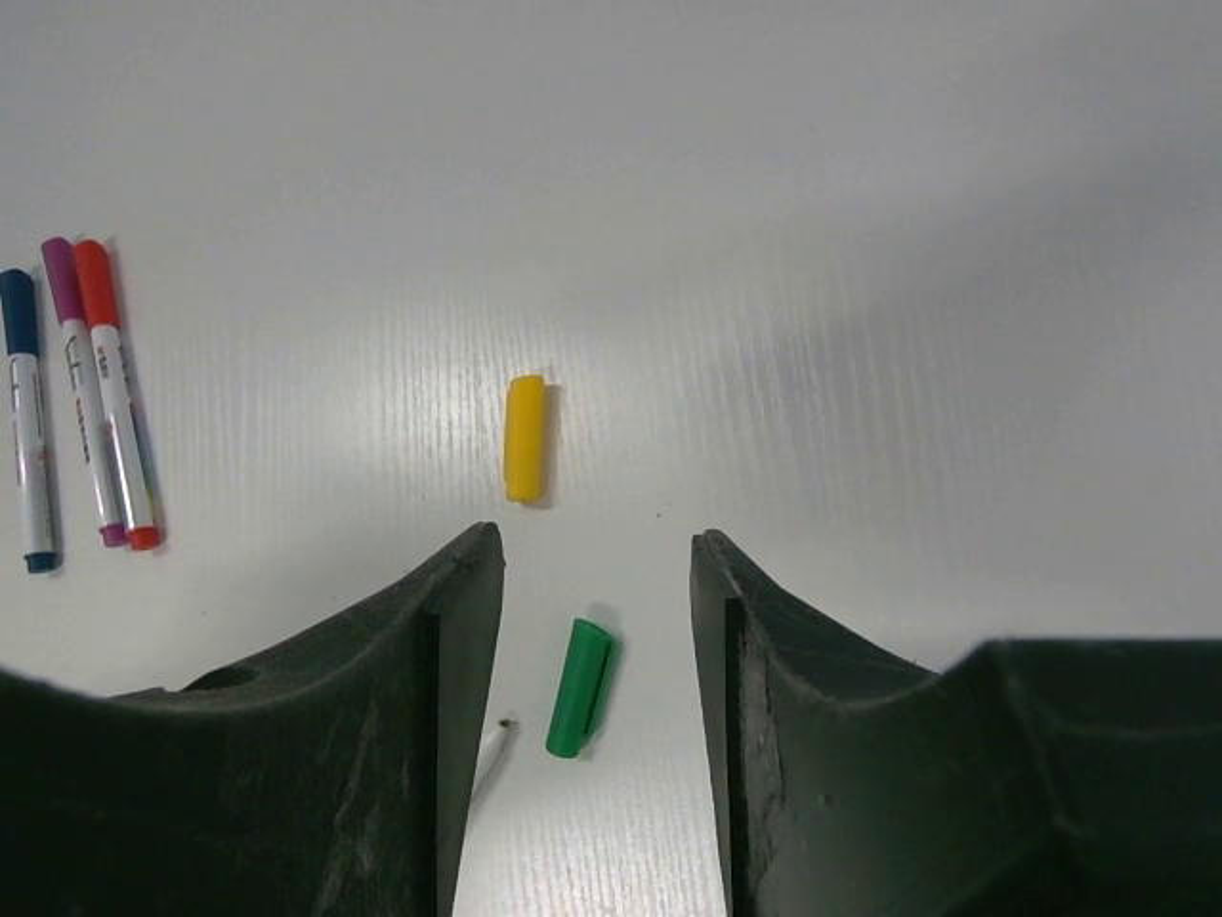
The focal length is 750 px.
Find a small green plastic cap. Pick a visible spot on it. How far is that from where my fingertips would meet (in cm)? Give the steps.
Where the fingertips would meet: pixel (609, 538), depth ≈ 14.9 cm
Small green plastic cap: pixel (577, 690), depth ≈ 23.0 cm
Ahead = object depth - fingertip depth = 23.0 - 14.9 = 8.1 cm
Right of the fingertips ≈ -1.2 cm
Down from the fingertips ≈ 5.6 cm
Distance = √(ahead² + right² + down²) = √(8.1² + (-1.2)² + 5.6²) = 9.9 cm
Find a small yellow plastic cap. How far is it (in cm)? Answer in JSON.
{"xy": [526, 436], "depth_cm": 24.7}
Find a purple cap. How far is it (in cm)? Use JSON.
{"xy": [65, 281], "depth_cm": 32.9}
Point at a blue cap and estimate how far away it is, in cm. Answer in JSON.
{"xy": [20, 314], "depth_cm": 33.8}
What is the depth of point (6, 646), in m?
0.320
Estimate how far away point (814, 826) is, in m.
0.061
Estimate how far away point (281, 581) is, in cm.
28.0
